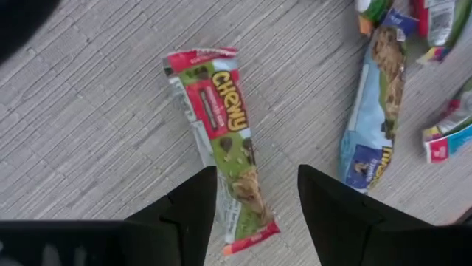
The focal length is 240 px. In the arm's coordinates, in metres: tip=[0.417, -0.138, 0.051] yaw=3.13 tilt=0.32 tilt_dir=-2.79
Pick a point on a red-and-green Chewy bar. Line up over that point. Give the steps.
Red-and-green Chewy bar: at (220, 133)
Going straight down, the gripper lands at: (236, 153)
Gap right in the image ≈ -0.009 m
Gap up in the image ≈ 0.013 m
Image right, in the arm's axes = (cos(yaw), sin(yaw)) = (cos(3.13), sin(3.13)) = (-1.000, 0.012)
Image up, in the arm's axes = (-sin(yaw), cos(yaw)) = (-0.012, -1.000)
Move = gap right × image right + gap up × image up = -0.009 × (-1.000, 0.012) + 0.013 × (-0.012, -1.000) = (0.009, -0.013) m
New position = tip + move = (0.417, -0.138) + (0.009, -0.013) = (0.426, -0.151) m
Length of the move = √(0.009² + (-0.013)²) = 0.016 m
Lined up already (within 0.02 m)? 0.016 < 0.02, so yes
